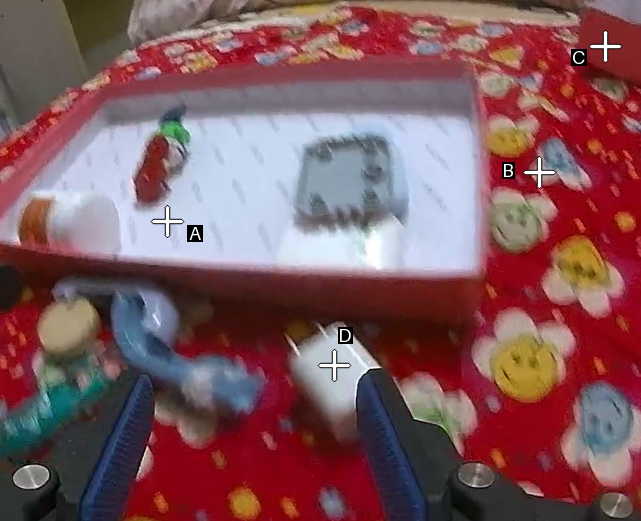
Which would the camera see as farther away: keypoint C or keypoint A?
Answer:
Keypoint C
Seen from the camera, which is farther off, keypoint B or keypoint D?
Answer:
Keypoint B
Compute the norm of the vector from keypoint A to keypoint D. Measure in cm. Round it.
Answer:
15 cm
